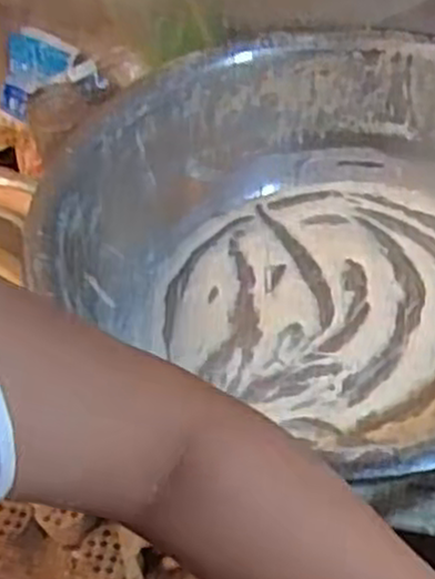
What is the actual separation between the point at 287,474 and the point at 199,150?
73.5 cm

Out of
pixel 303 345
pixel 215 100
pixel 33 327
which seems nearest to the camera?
pixel 33 327

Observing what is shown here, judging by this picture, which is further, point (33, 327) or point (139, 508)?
point (139, 508)

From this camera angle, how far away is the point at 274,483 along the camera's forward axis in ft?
1.24

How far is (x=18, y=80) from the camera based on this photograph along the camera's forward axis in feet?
4.11

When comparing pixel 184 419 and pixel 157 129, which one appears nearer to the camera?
pixel 184 419

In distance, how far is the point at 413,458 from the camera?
646mm

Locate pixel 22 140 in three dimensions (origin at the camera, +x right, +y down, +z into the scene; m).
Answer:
(-0.256, -0.195, 1.170)

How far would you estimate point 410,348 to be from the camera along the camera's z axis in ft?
3.04

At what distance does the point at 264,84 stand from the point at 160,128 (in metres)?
0.15

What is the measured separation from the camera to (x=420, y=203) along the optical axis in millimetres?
1072

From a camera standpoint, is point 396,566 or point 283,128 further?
point 283,128

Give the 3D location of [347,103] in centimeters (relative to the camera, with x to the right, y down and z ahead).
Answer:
(16.3, -22.9, 107.5)

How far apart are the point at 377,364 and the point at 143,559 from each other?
2.291 feet

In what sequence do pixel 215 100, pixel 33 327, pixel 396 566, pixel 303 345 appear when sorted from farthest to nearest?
pixel 215 100
pixel 303 345
pixel 396 566
pixel 33 327

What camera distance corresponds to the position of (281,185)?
3.665 ft

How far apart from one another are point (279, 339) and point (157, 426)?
61.3 cm

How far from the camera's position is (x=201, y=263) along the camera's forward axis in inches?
41.94

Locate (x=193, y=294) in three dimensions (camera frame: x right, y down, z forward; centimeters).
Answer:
(-2.8, 0.7, 103.7)

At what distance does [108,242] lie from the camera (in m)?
0.98

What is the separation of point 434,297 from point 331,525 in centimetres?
65.9

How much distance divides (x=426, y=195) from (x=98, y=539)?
80.3 centimetres

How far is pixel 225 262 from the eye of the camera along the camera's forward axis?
1062 millimetres
